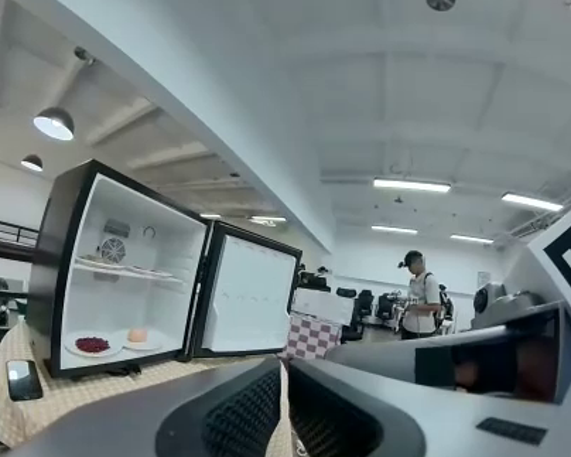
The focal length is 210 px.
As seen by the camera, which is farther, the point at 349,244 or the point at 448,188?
the point at 349,244

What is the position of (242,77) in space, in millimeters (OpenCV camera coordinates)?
(-430, -1556, 1955)

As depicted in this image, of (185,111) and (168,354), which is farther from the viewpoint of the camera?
(185,111)

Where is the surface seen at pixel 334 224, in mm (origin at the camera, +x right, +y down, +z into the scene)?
(1445, -136, 6265)

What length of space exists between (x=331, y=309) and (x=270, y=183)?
5.587 ft

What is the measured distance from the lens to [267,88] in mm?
2417

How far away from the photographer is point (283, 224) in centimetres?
627.8

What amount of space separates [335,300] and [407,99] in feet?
9.339

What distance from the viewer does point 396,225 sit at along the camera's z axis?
5820 millimetres

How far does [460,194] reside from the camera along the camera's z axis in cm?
401.5

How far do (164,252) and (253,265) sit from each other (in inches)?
12.99

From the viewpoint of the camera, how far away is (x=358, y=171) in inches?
172.49

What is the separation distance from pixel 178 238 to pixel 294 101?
10.316 feet

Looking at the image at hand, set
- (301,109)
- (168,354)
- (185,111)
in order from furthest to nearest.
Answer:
(301,109) → (185,111) → (168,354)

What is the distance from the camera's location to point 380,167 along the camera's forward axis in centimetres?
411.1

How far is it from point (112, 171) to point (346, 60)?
294.6 centimetres

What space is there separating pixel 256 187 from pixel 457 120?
122.37 inches

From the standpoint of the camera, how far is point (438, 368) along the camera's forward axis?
0.075 m

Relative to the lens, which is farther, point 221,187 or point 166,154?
point 221,187

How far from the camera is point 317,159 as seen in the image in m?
4.308

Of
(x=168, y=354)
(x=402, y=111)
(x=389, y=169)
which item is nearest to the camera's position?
(x=168, y=354)

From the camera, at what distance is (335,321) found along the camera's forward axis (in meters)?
1.758

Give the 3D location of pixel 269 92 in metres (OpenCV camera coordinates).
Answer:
(-0.196, -1.694, 2.459)
